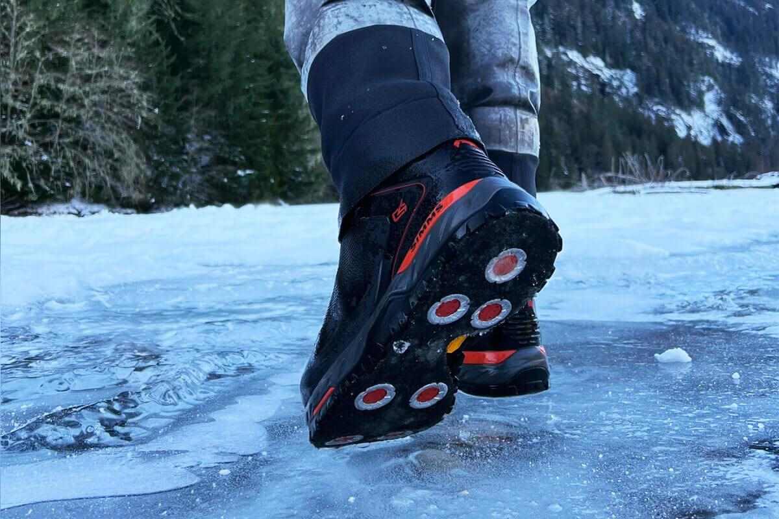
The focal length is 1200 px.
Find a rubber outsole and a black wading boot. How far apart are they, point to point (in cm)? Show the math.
Rubber outsole: at (413, 324), depth ≈ 90.4 cm
Black wading boot: at (422, 293), depth ≈ 89.2 cm
Difference across the image ≈ 2.4 cm
Depth difference = 90.4 − 89.2 = 1.2 cm
Straight-line distance = √(difference across the image² + depth difference²) = √(2.4² + 1.2²) = 2.7 cm
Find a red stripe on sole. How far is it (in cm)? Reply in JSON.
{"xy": [433, 219], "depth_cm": 92.0}
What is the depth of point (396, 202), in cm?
96.9
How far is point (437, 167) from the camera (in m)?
0.953
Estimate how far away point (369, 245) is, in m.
0.996
